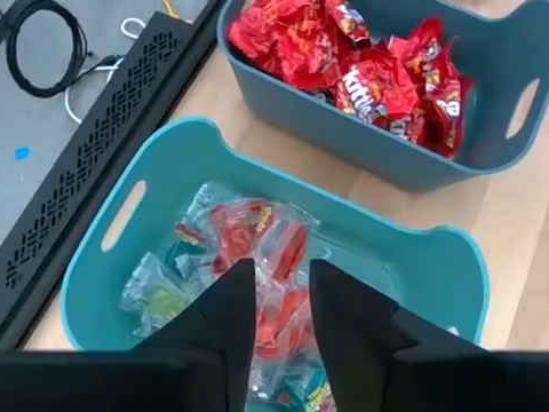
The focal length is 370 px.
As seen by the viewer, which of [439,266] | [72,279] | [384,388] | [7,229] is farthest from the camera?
[7,229]

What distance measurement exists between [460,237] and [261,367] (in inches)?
5.21

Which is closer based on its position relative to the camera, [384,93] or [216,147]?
[216,147]

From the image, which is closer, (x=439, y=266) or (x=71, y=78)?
(x=439, y=266)

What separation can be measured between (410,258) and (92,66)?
136.8 centimetres

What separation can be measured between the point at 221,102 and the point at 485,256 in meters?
0.24

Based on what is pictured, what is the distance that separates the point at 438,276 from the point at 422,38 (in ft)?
0.59

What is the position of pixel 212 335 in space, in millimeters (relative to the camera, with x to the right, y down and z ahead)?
(-10, 22, 61)

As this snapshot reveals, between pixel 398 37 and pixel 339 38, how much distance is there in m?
0.07

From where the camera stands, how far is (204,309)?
0.07 meters

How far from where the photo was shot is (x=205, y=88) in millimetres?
309

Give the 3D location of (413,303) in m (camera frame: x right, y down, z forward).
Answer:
(0.093, 0.066, 0.252)

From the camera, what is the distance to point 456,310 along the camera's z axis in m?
0.21

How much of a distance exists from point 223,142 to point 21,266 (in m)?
0.17

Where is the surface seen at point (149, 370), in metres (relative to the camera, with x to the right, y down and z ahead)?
(-0.012, 0.015, 0.034)

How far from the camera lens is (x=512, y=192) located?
29.4 cm

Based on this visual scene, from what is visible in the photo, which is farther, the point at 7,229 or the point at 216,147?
the point at 7,229

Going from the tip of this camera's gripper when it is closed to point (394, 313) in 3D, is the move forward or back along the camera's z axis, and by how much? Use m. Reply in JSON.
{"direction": "back", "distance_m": 0.039}

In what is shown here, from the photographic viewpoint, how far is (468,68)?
30.2 centimetres

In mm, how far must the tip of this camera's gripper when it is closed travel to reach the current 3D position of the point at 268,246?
135

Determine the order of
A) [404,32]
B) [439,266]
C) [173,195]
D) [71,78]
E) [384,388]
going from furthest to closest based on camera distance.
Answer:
[71,78], [404,32], [173,195], [439,266], [384,388]

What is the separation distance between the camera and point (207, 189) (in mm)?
270

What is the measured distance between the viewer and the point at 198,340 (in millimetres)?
59

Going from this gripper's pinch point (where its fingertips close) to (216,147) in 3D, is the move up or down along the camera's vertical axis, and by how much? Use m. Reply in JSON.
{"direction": "up", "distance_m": 0.057}

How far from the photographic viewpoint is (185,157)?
0.23 metres

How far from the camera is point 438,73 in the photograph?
0.883 ft

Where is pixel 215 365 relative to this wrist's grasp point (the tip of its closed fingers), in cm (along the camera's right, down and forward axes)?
(-1.3, 0.2, -6.0)
